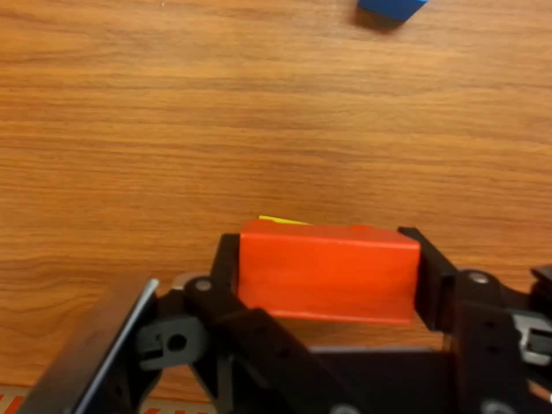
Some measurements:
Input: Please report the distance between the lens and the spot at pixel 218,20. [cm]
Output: 24.5 centimeters.
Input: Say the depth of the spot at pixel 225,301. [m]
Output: 0.111 meters.
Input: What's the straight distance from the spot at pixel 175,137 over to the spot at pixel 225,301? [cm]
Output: 16.3 centimeters.
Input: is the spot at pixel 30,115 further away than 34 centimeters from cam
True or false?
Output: False.
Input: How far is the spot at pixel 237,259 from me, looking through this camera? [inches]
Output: 5.7 inches.
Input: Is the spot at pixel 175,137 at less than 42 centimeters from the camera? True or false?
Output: True.
